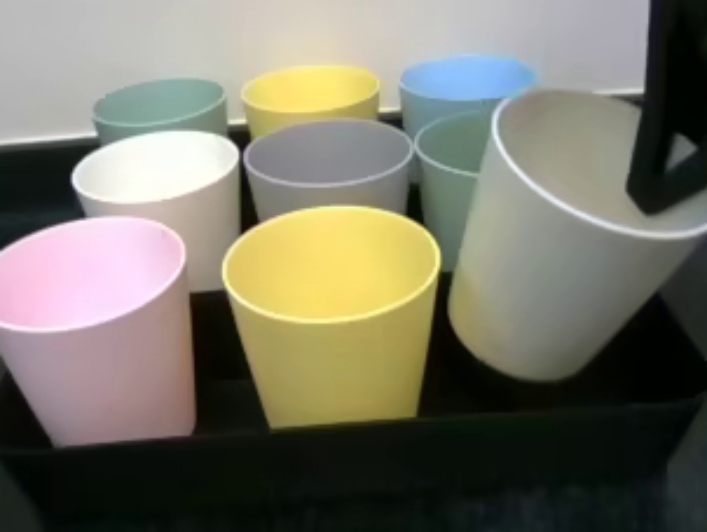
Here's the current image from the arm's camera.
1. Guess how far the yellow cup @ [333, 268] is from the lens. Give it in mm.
285 mm
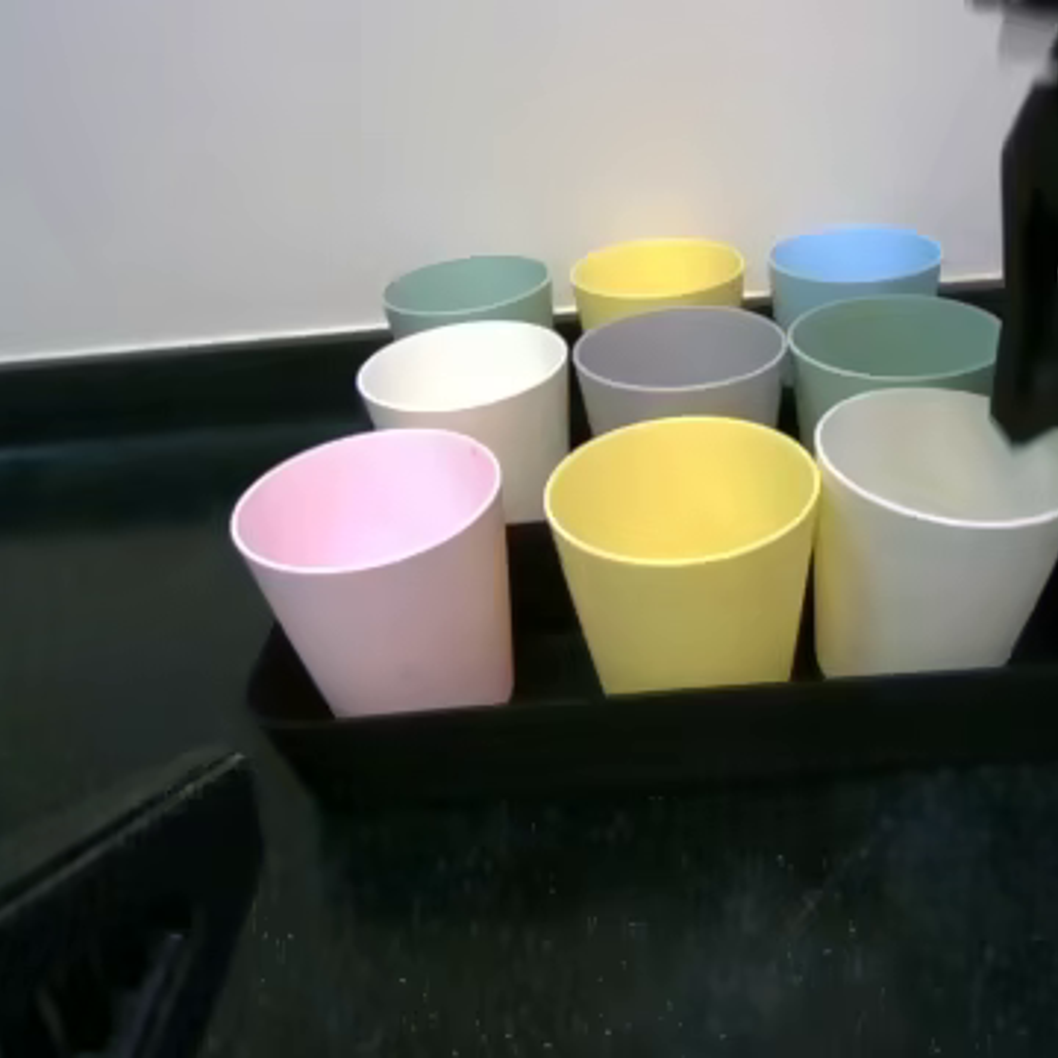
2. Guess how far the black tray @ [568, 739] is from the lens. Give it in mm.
261 mm
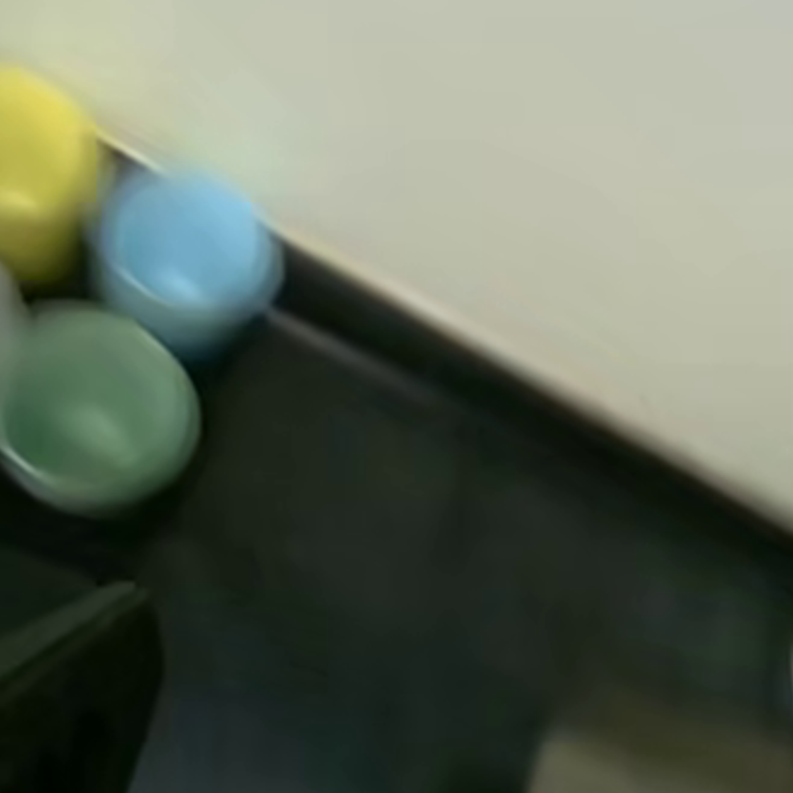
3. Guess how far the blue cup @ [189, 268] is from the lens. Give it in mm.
364 mm
